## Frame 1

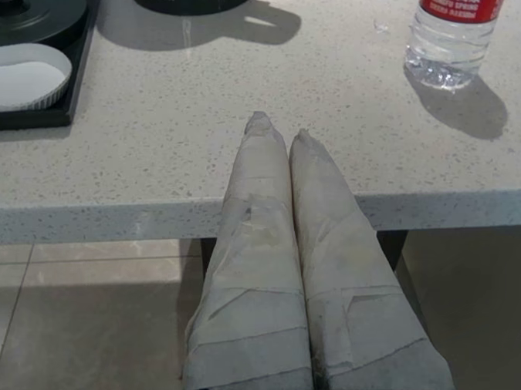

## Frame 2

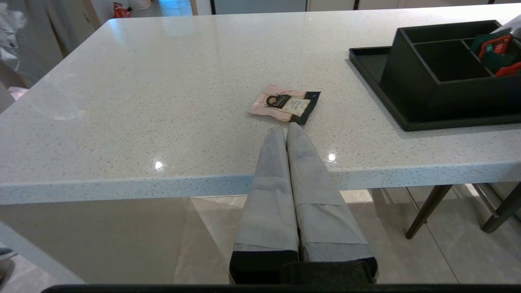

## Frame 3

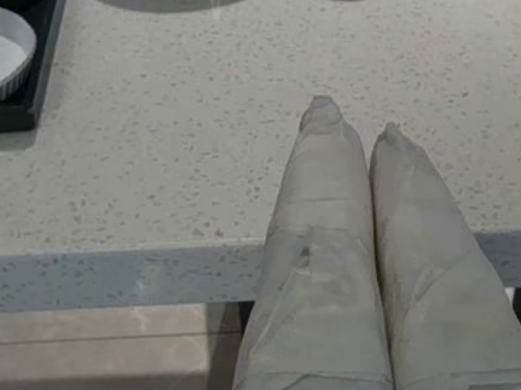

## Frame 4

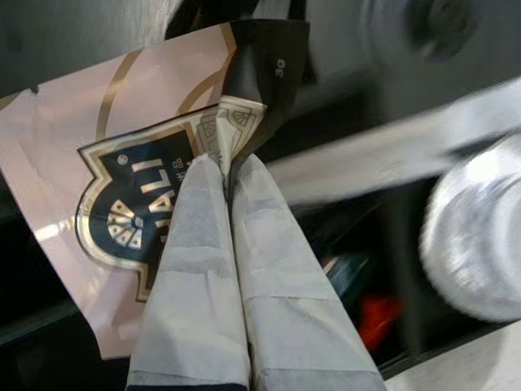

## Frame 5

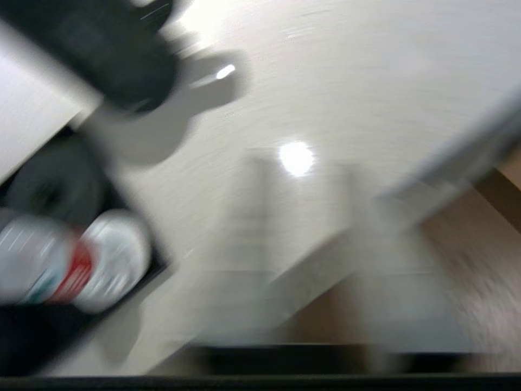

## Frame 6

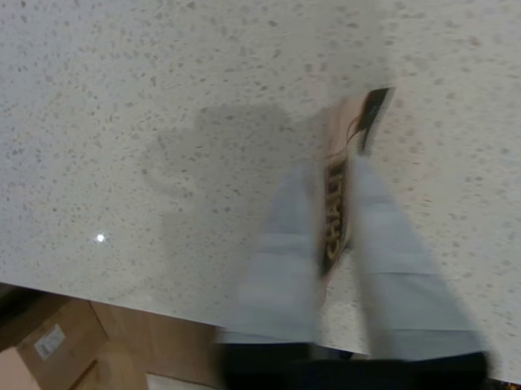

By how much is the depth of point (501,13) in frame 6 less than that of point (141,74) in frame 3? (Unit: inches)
10.7 in.
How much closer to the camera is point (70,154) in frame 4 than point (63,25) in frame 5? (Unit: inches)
7.2 in.
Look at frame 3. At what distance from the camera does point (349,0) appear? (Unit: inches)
~18.9 in.
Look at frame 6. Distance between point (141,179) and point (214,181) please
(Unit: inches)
~1.9 in.
